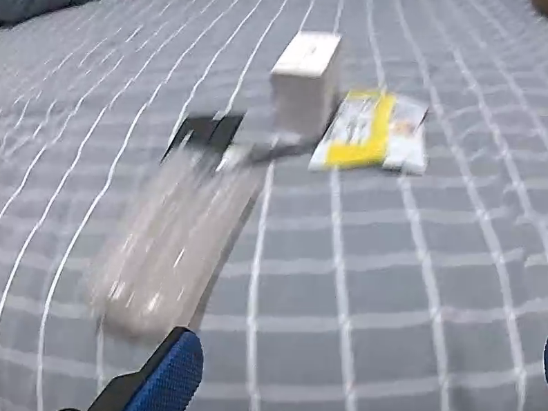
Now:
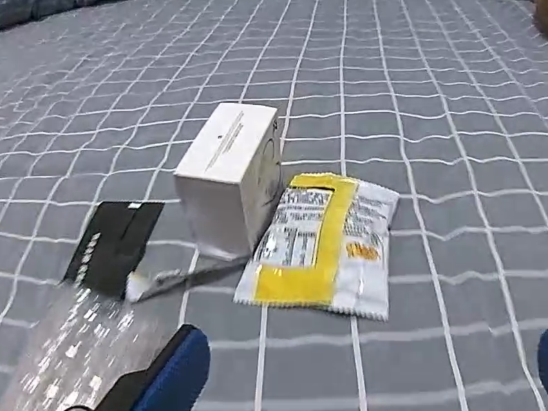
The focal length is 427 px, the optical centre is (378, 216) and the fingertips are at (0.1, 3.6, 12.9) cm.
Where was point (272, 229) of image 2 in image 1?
[335, 123]
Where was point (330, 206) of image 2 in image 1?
[378, 106]
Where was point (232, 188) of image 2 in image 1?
[315, 81]
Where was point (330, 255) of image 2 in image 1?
[381, 133]
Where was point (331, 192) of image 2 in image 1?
[377, 99]
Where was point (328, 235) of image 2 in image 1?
[378, 122]
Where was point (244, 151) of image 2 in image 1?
[321, 59]
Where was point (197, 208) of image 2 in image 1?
[285, 99]
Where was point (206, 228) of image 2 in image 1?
[289, 116]
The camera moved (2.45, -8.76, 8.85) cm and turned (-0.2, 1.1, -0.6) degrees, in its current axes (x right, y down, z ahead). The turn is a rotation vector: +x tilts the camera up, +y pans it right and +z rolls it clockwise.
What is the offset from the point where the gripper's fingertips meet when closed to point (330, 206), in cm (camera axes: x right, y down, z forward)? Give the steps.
Match in image 1: (378, 106)
Lens distortion: small
Corrected for the turn = (378, 106) rotated by (0.2, -1.1, 0.6) degrees = (371, 104)
Disparity in y = 104 - 206 = -102 px
Pixels from centre = 104 - 216 = -112 px
Depth = (focal length * move down - pixels from centre * move ahead) / disparity = (427 * (-8.76) - (-112) * 8.85) / (-102) = (-3740.52 - (-991.2)) / (-102) = -2749.32 / (-102) = 27.0 cm
Right of the camera = (x - centre x) * depth / focal length = (330 - 378) * 27.0 / 427 = -3.0 cm
Down from the camera = (y - centre y) * depth / focal length = (206 - 216) * 27.0 / 427 = -0.6 cm
From the fingertips = (right, down, depth) - fingertips = (-3.0, -0.6, 27.0) - (0.1, 3.6, 12.9) = (-3.1, -4.2, 14.1) cm
Between the fingers? no
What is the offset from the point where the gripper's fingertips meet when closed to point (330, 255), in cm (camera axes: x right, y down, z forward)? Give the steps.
Match in image 1: (381, 133)
Lens distortion: small
Corrected for the turn = (381, 133) rotated by (0.2, -1.1, 0.6) degrees = (374, 131)
Disparity in y = 131 - 255 = -124 px
Pixels from centre = 131 - 216 = -85 px
Depth = (focal length * move down - pixels from centre * move ahead) / disparity = (427 * (-8.76) - (-85) * 8.85) / (-124) = (-3740.52 - (-752.25)) / (-124) = -2988.27 / (-124) = 24.1 cm
Right of the camera = (x - centre x) * depth / focal length = (330 - 378) * 24.1 / 427 = -2.7 cm
Down from the camera = (y - centre y) * depth / focal length = (255 - 216) * 24.1 / 427 = 2.2 cm
From the fingertips = (right, down, depth) - fingertips = (-2.7, 2.2, 24.1) - (0.1, 3.6, 12.9) = (-2.8, -1.4, 11.2) cm
Between the fingers? no
